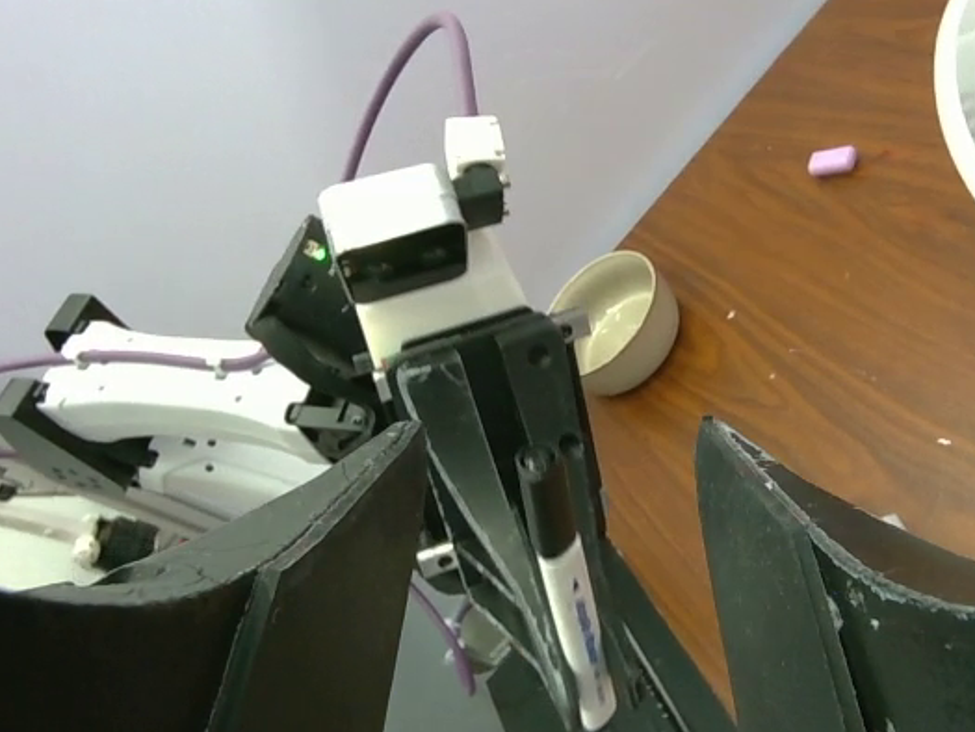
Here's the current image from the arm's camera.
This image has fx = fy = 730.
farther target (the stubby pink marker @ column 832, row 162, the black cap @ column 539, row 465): stubby pink marker
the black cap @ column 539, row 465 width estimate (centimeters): 1
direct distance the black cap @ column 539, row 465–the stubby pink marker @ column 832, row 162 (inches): 22
